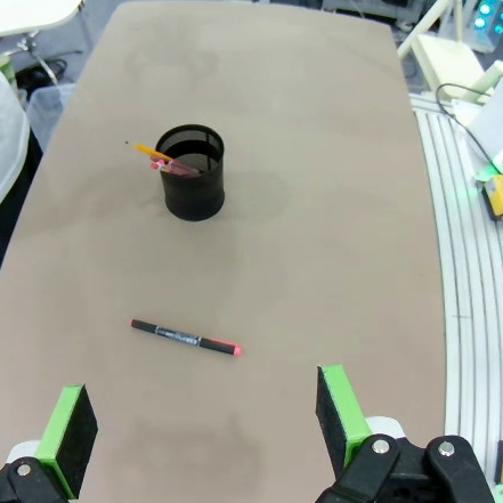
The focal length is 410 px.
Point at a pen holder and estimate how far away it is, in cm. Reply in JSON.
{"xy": [194, 199], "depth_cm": 50.6}
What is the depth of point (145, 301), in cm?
51.0
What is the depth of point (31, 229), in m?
0.562
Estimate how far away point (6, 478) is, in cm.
9.8
